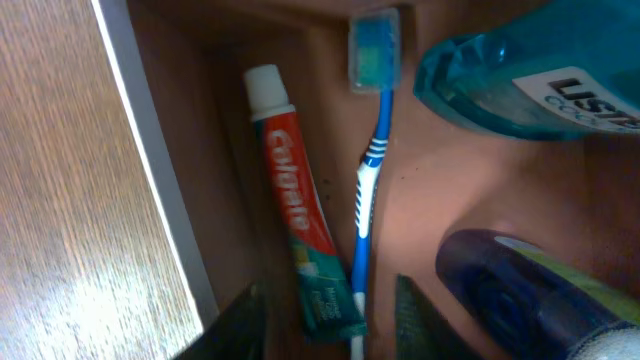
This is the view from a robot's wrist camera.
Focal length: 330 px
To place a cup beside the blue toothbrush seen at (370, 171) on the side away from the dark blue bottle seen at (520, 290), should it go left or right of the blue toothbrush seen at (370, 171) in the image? left
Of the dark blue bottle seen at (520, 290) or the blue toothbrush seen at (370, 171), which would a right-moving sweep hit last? the dark blue bottle
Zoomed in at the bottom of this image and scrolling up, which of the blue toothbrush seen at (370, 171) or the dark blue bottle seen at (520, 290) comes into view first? the dark blue bottle
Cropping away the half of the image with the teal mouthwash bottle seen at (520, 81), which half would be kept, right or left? left
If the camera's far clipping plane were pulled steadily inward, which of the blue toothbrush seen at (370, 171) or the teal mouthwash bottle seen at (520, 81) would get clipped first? the blue toothbrush
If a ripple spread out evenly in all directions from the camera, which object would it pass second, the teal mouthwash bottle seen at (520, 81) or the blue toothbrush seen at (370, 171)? the blue toothbrush
